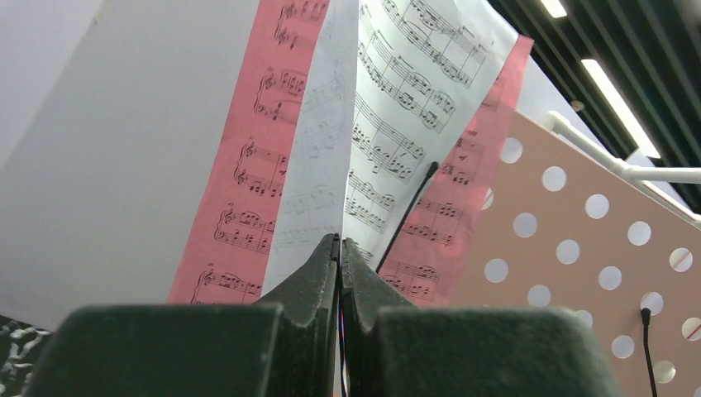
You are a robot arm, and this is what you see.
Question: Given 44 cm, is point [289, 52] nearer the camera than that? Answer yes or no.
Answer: Yes.

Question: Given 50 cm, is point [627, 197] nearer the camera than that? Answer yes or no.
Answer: Yes.

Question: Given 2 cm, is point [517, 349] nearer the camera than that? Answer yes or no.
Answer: No.

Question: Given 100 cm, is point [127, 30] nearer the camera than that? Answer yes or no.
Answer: Yes.

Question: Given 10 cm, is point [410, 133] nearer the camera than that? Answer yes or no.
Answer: No.

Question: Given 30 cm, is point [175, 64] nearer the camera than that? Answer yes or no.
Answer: No.

